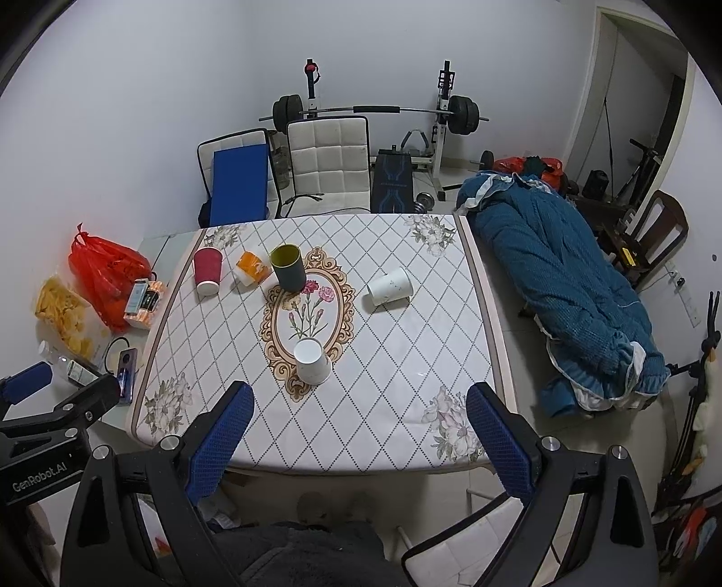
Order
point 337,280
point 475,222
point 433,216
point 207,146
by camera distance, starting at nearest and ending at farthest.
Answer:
point 337,280 < point 433,216 < point 207,146 < point 475,222

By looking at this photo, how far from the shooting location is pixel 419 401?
498 millimetres

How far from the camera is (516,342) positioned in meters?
1.30

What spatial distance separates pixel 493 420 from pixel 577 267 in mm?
1468

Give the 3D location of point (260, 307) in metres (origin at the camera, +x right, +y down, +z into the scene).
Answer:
(-0.229, 0.006, 0.630)

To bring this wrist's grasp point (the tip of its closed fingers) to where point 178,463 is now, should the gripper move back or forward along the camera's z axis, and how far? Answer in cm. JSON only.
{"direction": "back", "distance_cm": 6.4}

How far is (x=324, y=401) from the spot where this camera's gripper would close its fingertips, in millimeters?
409

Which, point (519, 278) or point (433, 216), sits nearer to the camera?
point (433, 216)

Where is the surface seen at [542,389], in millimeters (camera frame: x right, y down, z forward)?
(852, 387, 1042)

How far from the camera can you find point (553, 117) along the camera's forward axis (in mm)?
1640

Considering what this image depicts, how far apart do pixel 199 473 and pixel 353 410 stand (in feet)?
1.49

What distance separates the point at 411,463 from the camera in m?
0.43

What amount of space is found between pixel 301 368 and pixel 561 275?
1245 millimetres

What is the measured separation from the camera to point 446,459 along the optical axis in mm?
429

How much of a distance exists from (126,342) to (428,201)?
6.293 feet

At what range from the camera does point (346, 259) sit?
700 millimetres

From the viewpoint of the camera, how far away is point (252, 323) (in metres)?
0.61

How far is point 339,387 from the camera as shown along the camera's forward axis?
1.709 ft

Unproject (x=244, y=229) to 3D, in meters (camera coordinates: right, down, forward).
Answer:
(-0.351, -0.236, 0.794)

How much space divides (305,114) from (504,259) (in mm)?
1694

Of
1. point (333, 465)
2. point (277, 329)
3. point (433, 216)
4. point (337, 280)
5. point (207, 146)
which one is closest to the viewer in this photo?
point (333, 465)

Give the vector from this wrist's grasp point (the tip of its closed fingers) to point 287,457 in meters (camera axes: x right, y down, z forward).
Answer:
(-0.130, 0.241, 0.314)

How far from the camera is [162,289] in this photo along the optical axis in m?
0.64

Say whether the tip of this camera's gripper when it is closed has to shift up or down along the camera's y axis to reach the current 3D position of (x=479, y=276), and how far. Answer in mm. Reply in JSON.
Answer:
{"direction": "up", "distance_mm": 110}

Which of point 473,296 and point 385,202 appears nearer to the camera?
point 473,296

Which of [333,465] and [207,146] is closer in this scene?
[333,465]

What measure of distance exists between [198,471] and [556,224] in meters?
1.73
